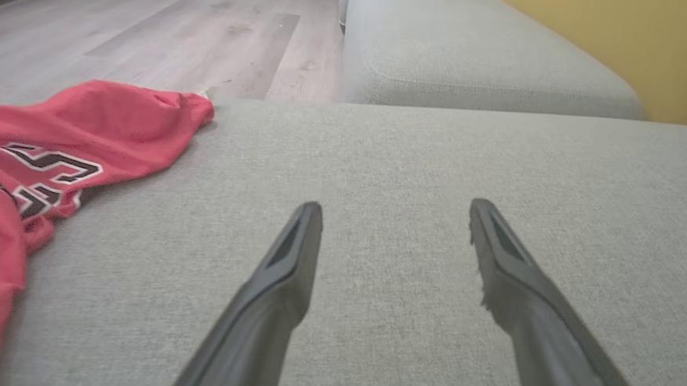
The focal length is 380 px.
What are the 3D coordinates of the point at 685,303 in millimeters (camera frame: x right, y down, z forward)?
(214, 71, 211)

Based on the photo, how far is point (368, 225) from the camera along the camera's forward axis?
262 millimetres

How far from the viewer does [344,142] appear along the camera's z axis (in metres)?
0.354

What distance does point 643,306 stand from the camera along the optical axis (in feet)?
0.689

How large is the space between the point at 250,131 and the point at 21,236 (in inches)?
7.44

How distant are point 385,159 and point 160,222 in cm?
17.3

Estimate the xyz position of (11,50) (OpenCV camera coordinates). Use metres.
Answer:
(-1.262, -0.546, 1.538)

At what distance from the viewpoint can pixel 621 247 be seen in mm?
246

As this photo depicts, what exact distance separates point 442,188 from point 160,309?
0.663 ft

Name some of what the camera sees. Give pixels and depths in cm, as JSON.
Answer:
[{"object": "pale wood floor", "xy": [129, 29], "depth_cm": 182.8}]

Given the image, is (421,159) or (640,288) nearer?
(640,288)

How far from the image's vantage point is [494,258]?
0.080 metres

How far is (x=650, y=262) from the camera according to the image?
0.235 metres

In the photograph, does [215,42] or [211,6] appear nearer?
[215,42]

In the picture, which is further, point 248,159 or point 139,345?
point 248,159

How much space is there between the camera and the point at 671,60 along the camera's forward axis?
0.626 meters

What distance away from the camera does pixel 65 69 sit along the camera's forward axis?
4.642 ft

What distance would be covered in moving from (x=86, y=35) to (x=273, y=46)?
0.782 meters
